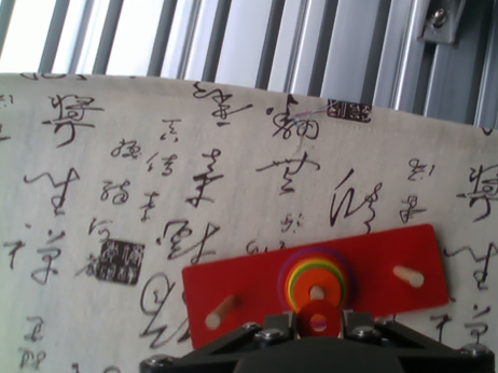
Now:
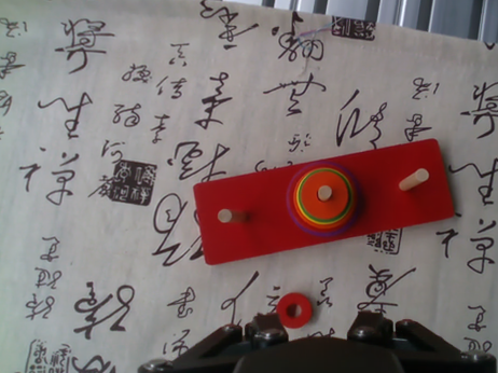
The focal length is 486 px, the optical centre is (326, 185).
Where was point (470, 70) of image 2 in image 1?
[467, 153]
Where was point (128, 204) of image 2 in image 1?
[115, 284]
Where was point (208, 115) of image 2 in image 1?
[199, 193]
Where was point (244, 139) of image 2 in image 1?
[235, 218]
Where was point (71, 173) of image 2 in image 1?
[57, 251]
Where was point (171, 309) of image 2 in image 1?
out of view
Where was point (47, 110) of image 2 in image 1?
[33, 185]
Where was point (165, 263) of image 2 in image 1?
[152, 345]
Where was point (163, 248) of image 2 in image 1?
[150, 330]
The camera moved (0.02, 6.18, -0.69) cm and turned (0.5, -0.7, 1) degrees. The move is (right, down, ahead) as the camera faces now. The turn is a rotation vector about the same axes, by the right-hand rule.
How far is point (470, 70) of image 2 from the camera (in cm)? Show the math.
In image 1: (467, 153)
Lens distortion: small
With the camera's turn undone = (467, 153) rotated by (-0.5, 0.7, -1) degrees = (473, 155)
Parallax in y = 155 - 70 = 85 px
Pixels from centre = 155 - 185 = -30 px
Depth = (focal length * move down - pixels from centre * move ahead) / parallax = (486 * 6.18 - (-30) * (-0.69)) / 85 = (3003.48 - 20.7) / 85 = 2982.78 / 85 = 35.1 cm
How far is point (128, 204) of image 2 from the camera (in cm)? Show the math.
In image 1: (115, 284)
Lens distortion: small
With the camera's turn undone = (115, 284) rotated by (-0.5, 0.7, -1) degrees = (123, 292)
Parallax in y = 292 - 204 = 88 px
Pixels from centre = 292 - 185 = 107 px
Depth = (focal length * move down - pixels from centre * move ahead) / parallax = (486 * 6.18 - 107 * (-0.69)) / 88 = (3003.48 - (-73.83)) / 88 = 3077.31 / 88 = 35.0 cm
